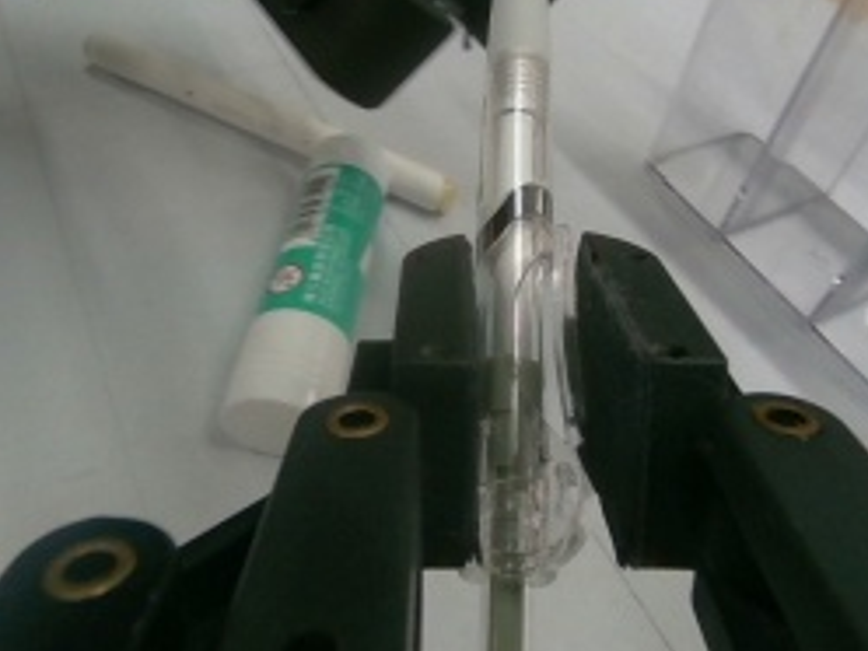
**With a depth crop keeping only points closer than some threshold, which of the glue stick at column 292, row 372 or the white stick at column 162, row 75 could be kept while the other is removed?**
the glue stick

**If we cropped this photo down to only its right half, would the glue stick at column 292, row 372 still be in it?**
no

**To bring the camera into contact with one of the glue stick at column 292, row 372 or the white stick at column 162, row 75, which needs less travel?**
the glue stick

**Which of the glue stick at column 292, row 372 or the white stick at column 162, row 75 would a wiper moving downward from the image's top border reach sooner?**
the white stick

